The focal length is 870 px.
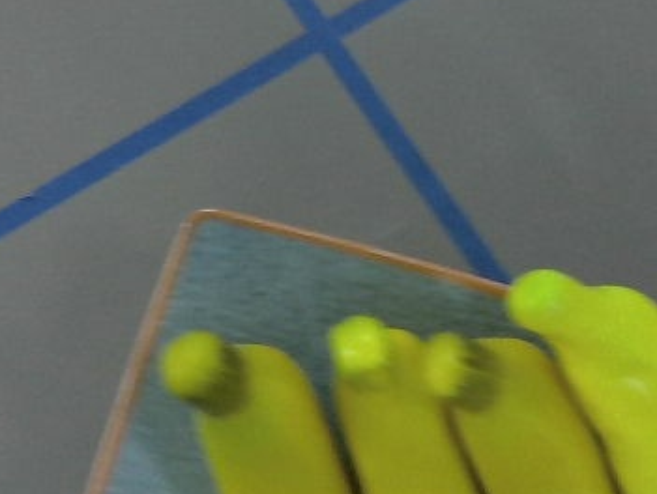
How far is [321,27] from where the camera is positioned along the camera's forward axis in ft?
1.14

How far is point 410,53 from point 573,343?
0.538 feet

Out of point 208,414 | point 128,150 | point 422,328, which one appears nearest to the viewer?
point 208,414

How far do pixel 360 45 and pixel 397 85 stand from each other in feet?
0.07

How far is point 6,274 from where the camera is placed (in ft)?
1.08

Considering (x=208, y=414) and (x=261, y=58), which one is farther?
(x=261, y=58)

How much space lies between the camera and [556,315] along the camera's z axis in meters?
0.21

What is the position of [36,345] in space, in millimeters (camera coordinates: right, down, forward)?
(-108, 36, 325)

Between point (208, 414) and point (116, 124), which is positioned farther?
point (116, 124)

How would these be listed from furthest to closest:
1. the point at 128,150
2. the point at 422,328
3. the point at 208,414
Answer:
1. the point at 128,150
2. the point at 422,328
3. the point at 208,414

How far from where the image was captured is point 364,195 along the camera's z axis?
0.34 m

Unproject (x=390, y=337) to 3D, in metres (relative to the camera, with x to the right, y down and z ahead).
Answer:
(0.016, 0.023, 0.227)

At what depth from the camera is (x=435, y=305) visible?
0.872 ft

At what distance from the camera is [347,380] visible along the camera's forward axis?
0.23m

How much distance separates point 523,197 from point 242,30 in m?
0.13

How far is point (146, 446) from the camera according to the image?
0.26 m

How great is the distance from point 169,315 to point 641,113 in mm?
202

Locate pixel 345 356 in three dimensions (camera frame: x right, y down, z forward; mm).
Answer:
(4, 28, 225)

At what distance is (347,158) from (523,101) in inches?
2.91

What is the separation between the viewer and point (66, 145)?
13.33 inches

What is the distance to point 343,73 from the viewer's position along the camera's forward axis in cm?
34.4

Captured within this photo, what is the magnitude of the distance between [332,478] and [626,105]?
197 millimetres

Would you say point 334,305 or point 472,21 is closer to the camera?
point 334,305
